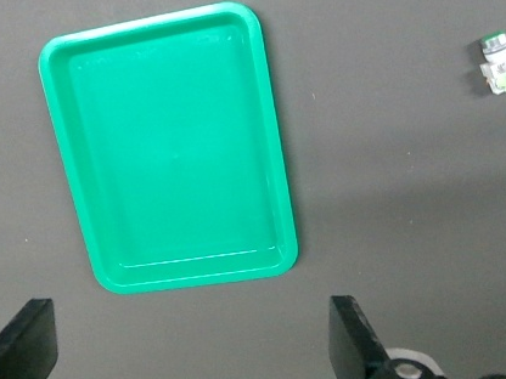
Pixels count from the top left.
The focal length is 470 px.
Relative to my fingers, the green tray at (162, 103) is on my left.
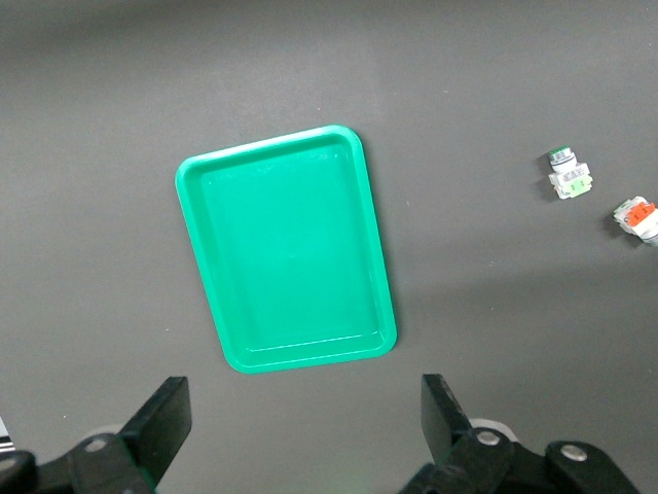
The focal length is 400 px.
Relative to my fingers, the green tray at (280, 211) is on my left.
